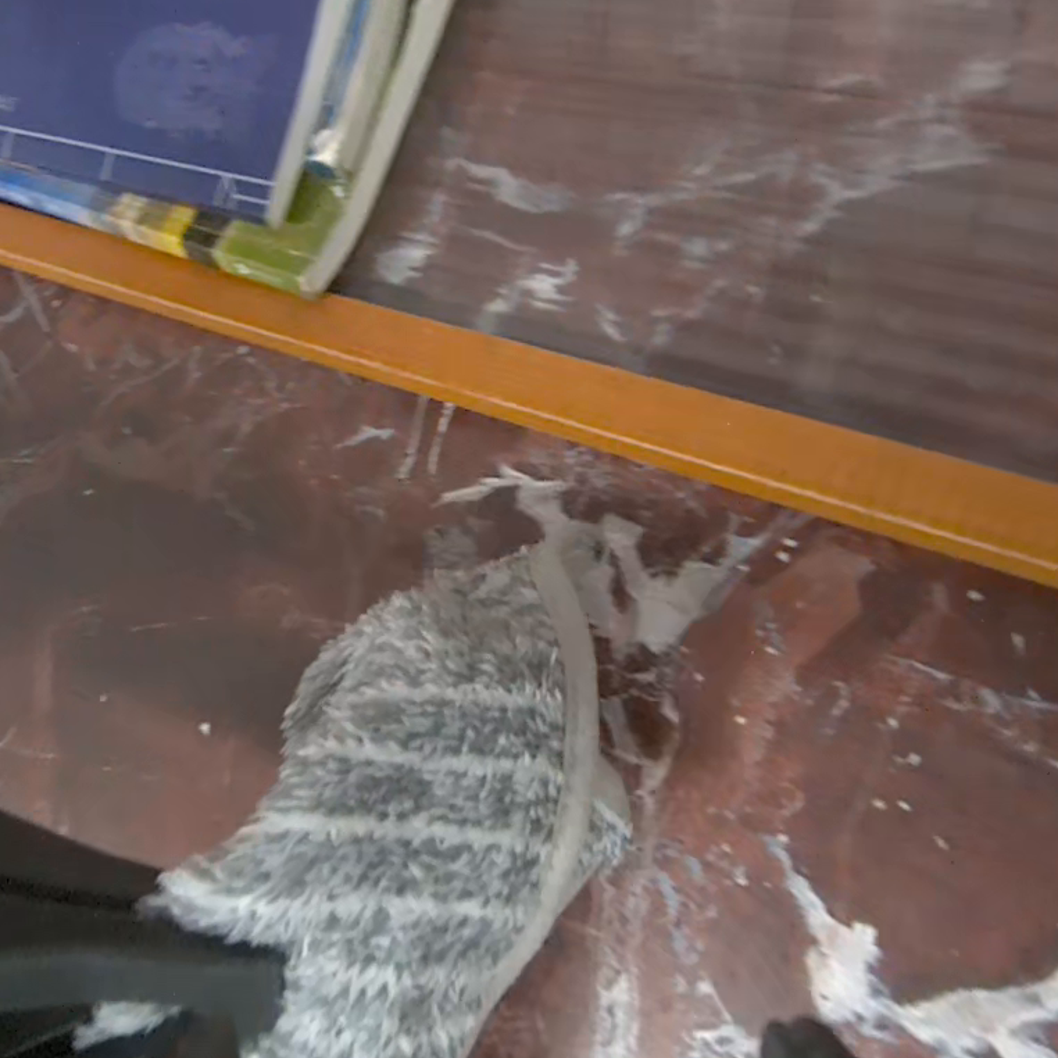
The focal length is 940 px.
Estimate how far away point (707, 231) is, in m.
0.272
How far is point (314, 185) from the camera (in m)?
0.292
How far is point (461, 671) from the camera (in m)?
0.186
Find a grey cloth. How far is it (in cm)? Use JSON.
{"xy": [425, 839], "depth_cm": 17.3}
